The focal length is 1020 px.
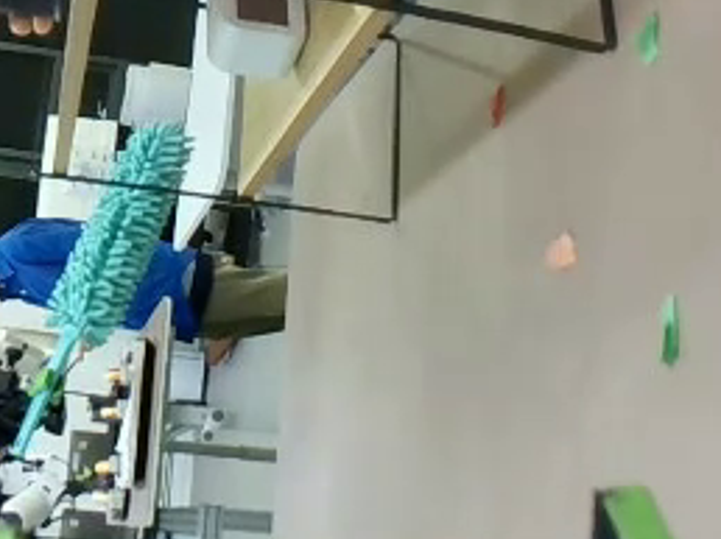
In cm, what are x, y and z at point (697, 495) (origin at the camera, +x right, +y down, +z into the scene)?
(16.4, 10.7, 46.4)

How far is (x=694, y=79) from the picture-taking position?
0.506 meters

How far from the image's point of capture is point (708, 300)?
478 mm

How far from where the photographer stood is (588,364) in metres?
0.586

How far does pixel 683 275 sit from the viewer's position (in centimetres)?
50.3

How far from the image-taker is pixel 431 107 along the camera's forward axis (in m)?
0.899

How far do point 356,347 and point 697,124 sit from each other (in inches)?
23.29

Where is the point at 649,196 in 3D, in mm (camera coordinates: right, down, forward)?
(159, -38, 541)

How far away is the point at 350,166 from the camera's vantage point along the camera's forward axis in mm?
1159

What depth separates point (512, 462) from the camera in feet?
2.166

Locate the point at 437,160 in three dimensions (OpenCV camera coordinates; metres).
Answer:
(0.067, -0.093, 0.869)

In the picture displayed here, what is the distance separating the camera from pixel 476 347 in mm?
740

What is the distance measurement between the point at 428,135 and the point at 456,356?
0.728ft

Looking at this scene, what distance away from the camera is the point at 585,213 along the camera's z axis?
60.9cm
